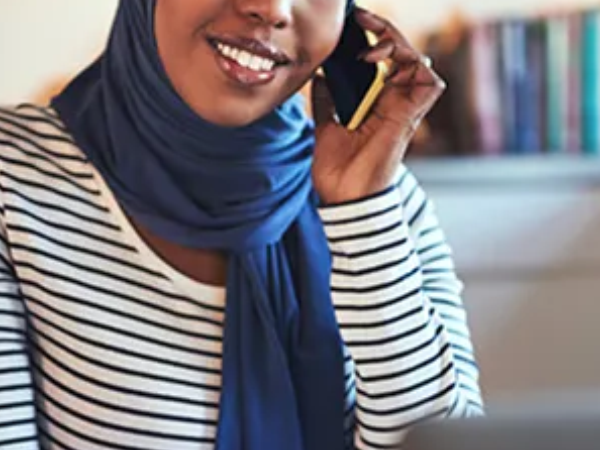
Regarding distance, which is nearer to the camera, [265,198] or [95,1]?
[265,198]

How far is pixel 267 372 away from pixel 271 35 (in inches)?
10.2

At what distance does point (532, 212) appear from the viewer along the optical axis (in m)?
2.65

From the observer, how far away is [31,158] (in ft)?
3.56

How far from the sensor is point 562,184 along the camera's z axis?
268 centimetres

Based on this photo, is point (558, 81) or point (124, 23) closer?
point (124, 23)

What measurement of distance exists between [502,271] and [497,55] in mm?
456

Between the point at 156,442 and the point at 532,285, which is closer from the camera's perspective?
the point at 156,442

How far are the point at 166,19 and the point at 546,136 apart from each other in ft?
6.12

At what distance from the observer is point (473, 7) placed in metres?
3.02

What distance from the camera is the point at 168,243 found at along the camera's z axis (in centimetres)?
110

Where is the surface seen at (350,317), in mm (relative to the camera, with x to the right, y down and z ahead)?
(37, 69, 1028)

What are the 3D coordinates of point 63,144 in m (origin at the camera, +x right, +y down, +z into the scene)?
(-0.19, -0.07, 1.11)

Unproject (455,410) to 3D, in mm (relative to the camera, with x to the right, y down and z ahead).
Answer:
(118, 141, 1047)

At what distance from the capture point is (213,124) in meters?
1.06

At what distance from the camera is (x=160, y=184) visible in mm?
1083

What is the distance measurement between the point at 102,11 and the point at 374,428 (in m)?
1.93

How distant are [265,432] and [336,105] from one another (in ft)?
0.87

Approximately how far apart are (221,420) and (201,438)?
22mm

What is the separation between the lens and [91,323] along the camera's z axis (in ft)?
3.45

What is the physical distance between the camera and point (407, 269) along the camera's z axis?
1034 millimetres
